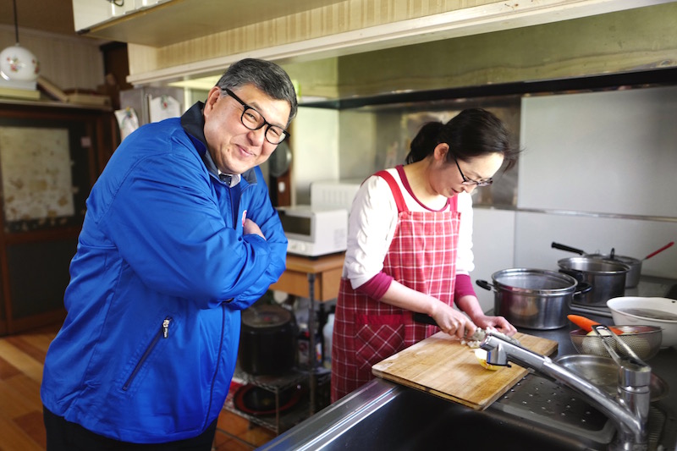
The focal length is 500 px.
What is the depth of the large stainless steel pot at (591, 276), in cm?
185.1
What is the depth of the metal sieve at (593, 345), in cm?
132.9
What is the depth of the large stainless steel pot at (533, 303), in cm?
162.3
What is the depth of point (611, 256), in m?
2.095
